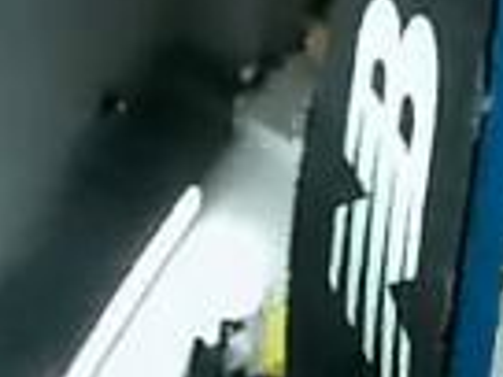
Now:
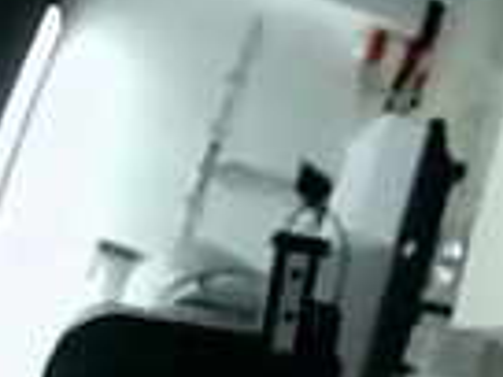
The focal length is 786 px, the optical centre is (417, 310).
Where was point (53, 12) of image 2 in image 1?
[194, 192]
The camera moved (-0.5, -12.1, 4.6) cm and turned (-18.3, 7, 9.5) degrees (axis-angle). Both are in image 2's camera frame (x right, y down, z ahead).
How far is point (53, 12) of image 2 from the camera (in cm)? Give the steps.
Match in image 1: (194, 192)
Lens distortion: too large to triangulate
Depth by eye: about 440.4 cm
